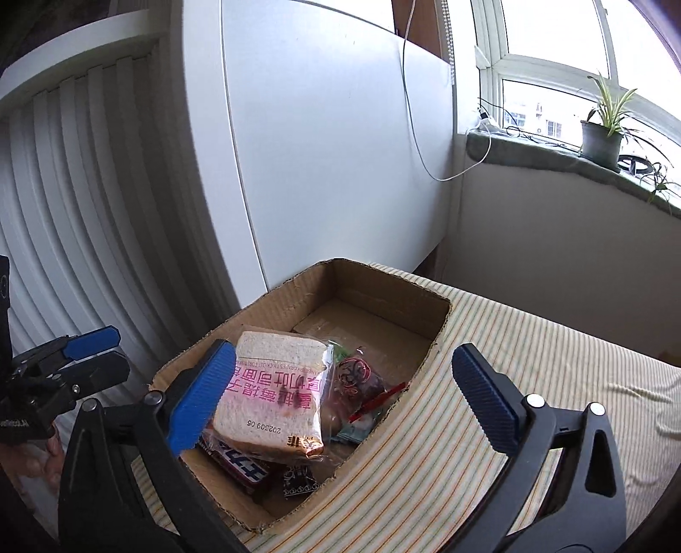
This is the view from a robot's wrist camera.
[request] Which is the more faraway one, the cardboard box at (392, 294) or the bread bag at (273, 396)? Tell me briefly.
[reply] The cardboard box is further.
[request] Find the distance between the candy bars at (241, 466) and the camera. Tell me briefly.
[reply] Roughly 5.8 inches from the viewpoint.
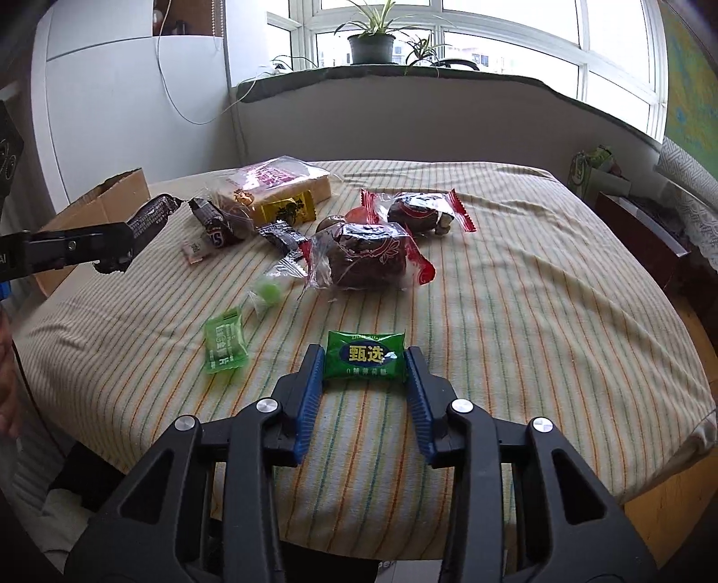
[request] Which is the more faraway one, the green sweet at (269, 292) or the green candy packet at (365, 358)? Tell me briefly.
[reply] The green sweet is further.
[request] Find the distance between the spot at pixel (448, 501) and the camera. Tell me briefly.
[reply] Roughly 2.9 inches from the viewpoint.
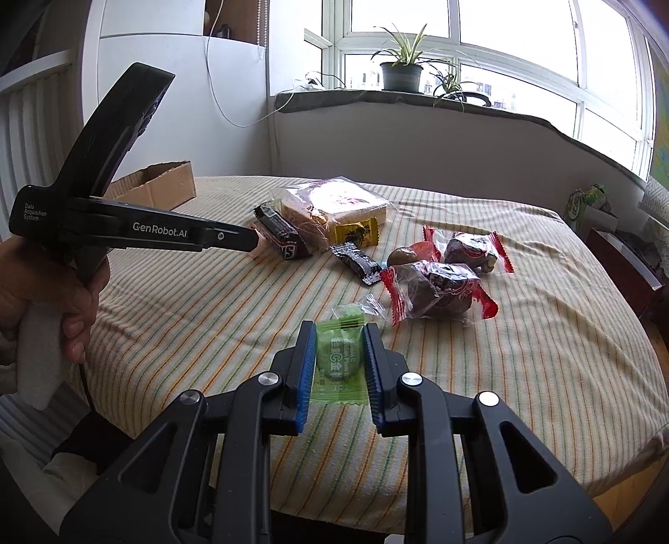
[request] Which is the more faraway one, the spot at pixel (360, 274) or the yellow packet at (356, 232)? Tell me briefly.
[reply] The yellow packet at (356, 232) is further.
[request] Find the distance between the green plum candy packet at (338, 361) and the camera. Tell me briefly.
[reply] Roughly 4.3 inches from the viewpoint.
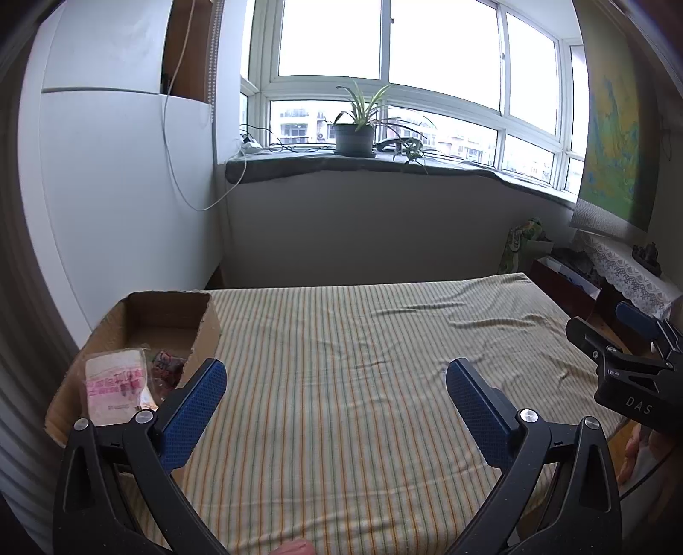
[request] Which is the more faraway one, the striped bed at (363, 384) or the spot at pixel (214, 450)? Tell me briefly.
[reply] The striped bed at (363, 384) is further.
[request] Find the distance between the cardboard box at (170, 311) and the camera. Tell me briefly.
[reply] Roughly 13.1 inches from the viewpoint.
